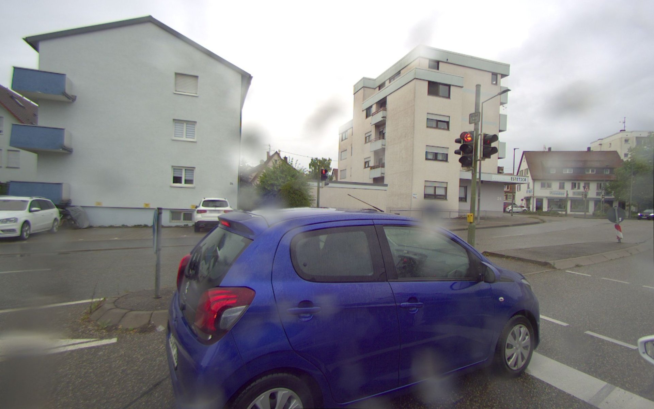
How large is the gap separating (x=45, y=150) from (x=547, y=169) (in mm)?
77912

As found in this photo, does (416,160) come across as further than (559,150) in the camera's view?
No

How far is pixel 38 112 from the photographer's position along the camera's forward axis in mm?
17332

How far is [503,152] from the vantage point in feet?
115

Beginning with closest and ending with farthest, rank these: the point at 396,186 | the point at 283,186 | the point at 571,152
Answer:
the point at 283,186 → the point at 396,186 → the point at 571,152

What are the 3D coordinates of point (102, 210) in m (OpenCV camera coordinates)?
(-12.50, 0.17, 18.48)

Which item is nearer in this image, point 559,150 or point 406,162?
point 406,162

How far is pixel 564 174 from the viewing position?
66.7 metres

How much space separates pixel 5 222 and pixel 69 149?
8.39 m

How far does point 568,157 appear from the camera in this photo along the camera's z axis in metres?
69.3

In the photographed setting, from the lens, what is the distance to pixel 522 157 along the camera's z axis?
7251 centimetres

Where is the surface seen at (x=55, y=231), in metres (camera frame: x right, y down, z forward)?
(-11.50, 1.01, 14.06)

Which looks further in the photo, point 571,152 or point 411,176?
point 571,152

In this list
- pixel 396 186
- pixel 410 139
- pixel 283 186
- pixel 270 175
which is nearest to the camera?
pixel 283 186

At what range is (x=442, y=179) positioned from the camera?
30.4 meters

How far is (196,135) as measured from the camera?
19958mm

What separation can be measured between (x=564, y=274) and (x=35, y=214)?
55.2 ft

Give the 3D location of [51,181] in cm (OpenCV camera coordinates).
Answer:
(-1381, -123, 1666)

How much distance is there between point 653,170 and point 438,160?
48841 millimetres

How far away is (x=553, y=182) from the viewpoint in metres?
67.2

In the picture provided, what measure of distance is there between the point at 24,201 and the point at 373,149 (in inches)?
1165

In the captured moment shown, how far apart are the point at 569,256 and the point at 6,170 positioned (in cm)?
4069

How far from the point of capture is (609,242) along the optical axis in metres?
12.7
